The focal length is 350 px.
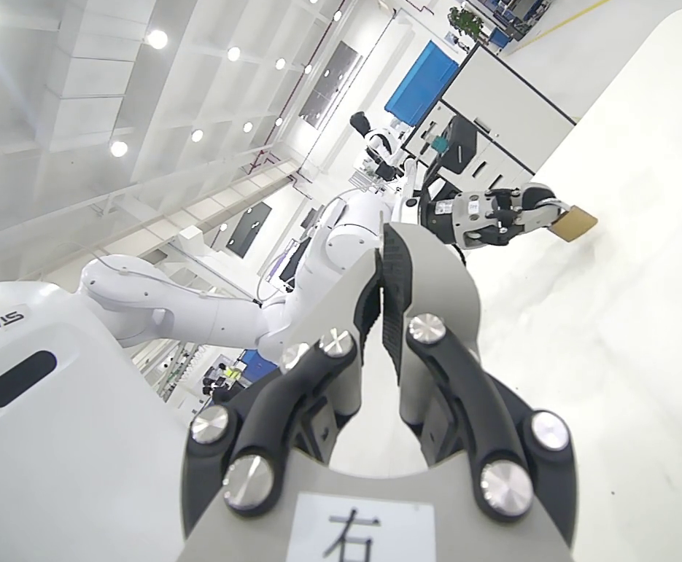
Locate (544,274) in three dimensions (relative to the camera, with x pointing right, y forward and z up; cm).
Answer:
(25.7, 42.3, 0.8)

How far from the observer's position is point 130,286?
51.5 centimetres

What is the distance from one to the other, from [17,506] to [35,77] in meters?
3.701

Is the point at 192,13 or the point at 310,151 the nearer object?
the point at 192,13

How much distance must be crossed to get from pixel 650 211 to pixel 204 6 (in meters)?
4.466

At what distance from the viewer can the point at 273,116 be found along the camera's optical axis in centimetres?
577.8

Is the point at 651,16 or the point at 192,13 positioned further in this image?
the point at 192,13

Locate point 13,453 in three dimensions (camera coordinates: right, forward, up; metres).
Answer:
(-0.278, 0.303, -0.147)

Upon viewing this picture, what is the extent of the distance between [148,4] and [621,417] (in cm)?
407.5

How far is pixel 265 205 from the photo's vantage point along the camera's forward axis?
5.780 meters

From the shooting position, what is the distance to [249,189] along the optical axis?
5.811 m

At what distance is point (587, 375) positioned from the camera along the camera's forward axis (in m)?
0.290

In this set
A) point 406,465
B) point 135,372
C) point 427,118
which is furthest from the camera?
point 427,118

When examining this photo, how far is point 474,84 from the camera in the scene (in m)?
1.692

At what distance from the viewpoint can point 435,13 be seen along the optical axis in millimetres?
4904

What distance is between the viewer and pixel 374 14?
507.6 centimetres

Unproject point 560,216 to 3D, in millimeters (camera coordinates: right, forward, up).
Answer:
(251, 374, 73)

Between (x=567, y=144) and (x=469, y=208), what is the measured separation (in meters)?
0.301

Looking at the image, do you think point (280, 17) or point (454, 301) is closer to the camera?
point (454, 301)

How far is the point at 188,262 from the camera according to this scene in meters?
5.138

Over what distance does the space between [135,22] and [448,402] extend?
4034 millimetres

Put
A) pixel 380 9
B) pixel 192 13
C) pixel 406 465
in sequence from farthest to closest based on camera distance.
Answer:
pixel 380 9, pixel 192 13, pixel 406 465

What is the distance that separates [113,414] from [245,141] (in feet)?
19.646
